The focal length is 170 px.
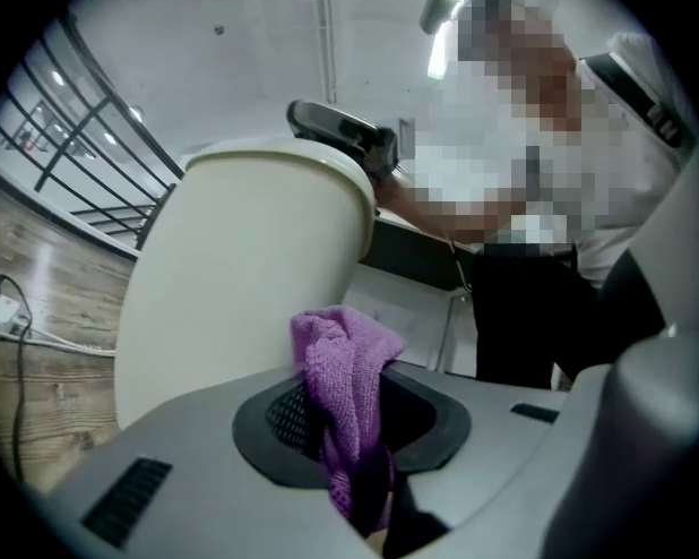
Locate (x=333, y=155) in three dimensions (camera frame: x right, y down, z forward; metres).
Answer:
(-0.014, -0.107, 0.128)

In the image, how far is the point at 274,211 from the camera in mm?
120

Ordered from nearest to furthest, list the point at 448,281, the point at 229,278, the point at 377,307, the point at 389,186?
the point at 229,278 < the point at 389,186 < the point at 448,281 < the point at 377,307

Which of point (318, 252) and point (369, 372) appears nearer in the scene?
point (369, 372)

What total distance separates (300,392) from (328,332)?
1.48 inches

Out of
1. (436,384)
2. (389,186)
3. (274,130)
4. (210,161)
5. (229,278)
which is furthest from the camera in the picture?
(274,130)

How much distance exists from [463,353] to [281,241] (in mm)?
1585

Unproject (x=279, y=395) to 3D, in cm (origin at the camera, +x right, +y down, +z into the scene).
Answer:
(-3.0, 5.1, 6.4)

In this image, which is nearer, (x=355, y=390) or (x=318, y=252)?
(x=355, y=390)

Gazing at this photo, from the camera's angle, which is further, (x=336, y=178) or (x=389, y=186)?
(x=389, y=186)

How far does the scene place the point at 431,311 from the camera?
4.240ft

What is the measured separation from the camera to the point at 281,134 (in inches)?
74.13

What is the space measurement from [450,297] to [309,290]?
1.421m

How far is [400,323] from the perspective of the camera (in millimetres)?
1272

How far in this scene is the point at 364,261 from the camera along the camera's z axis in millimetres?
1292

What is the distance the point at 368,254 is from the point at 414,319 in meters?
0.635

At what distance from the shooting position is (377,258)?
45.12 inches

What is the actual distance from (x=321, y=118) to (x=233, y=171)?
10.8 centimetres

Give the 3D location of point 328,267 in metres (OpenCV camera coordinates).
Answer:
(-0.017, -0.010, 0.139)

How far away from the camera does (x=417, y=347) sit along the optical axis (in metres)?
1.227

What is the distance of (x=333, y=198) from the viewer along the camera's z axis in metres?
0.134

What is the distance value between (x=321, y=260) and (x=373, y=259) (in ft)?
3.552

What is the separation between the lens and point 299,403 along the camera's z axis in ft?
0.253
